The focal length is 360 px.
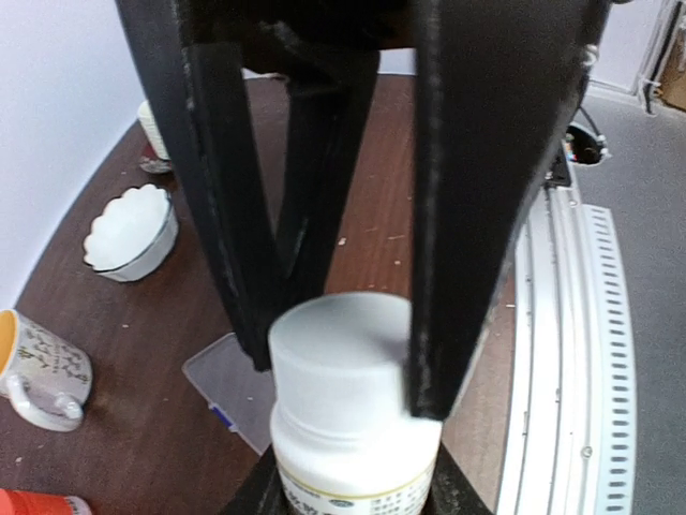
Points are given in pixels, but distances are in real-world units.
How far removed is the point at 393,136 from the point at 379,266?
20.7 centimetres

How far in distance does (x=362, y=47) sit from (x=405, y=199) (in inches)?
12.93

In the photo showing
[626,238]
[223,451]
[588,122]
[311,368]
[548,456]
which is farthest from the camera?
[588,122]

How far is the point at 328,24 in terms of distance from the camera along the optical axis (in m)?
0.068

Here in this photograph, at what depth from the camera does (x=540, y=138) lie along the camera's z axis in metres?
0.028

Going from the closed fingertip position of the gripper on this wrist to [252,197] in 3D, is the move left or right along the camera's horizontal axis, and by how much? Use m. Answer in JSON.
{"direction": "left", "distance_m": 0.018}

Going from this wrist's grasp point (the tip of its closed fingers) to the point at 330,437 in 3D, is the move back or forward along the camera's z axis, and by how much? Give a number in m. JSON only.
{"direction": "back", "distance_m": 0.040}

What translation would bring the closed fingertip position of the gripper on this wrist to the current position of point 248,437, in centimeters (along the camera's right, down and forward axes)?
(-9.3, 9.6, 19.3)

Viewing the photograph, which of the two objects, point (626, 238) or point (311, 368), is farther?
point (626, 238)

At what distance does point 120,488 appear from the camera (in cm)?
26.3

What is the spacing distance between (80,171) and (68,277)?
25.8cm

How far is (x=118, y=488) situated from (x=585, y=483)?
0.434 metres

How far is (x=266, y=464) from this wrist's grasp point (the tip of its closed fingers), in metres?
0.028

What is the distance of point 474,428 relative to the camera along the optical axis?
0.268 metres

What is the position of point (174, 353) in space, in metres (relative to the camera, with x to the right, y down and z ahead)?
(-0.186, 0.088, 0.337)

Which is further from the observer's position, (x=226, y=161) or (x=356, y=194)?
(x=356, y=194)

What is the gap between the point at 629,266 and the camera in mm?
319

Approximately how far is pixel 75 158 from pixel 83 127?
0.207 feet

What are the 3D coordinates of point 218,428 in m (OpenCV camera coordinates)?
(-0.123, 0.146, 0.292)

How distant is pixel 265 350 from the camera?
2.67 inches

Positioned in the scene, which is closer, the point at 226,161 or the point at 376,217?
the point at 226,161

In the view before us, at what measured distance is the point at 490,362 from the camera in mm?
296

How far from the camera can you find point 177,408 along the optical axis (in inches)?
12.03

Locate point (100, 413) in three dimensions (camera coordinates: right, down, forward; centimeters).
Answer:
(-27.6, 15.9, 30.7)

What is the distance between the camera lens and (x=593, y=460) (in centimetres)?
23.1

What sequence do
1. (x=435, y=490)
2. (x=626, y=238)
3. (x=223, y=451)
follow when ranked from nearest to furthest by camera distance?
(x=435, y=490) → (x=223, y=451) → (x=626, y=238)

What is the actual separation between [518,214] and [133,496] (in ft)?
1.295
